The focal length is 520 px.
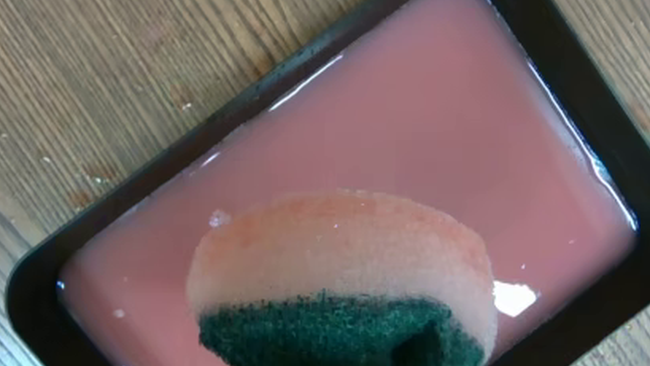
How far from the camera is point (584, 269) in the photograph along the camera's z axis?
10.36 inches

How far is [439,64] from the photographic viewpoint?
0.845 ft

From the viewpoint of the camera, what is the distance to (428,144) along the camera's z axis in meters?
0.259

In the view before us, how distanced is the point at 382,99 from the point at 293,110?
44mm

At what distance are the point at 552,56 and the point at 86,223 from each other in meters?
0.227

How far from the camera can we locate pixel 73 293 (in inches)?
9.71

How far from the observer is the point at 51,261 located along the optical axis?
230 millimetres

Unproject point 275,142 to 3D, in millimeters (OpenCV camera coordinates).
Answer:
(-24, -19, 254)

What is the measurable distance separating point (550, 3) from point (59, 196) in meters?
0.246

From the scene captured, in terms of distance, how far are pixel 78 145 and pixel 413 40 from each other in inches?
6.77

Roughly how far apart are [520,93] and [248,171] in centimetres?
14.1

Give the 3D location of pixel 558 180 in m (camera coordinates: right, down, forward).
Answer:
(0.120, -0.001, 0.262)

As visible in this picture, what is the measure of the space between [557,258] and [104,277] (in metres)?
0.227

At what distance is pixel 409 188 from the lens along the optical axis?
0.259 metres

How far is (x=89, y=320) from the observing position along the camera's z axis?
248mm

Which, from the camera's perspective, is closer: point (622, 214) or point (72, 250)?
point (72, 250)

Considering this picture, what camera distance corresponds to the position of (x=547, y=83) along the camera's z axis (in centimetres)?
25.9

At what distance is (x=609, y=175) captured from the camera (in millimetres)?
261

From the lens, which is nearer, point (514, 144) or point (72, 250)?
point (72, 250)

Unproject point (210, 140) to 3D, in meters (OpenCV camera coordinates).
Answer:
(-0.052, -0.019, 0.240)
